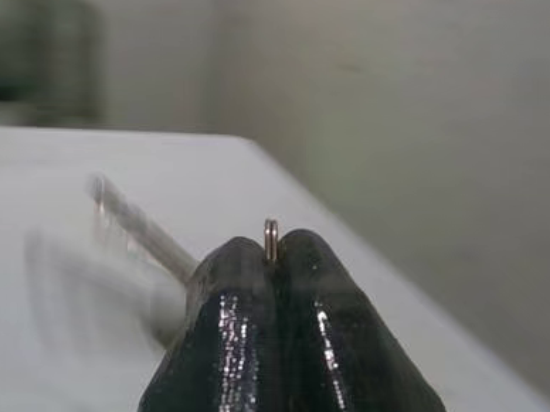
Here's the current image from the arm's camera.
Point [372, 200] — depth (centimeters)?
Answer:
About 95.5 cm.
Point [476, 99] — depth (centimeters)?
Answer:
About 81.0 cm.
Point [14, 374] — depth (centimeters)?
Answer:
About 26.9 cm.
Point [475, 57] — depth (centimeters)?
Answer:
About 81.0 cm.
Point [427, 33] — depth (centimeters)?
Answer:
About 85.8 cm.
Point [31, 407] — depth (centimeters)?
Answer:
About 25.0 cm.
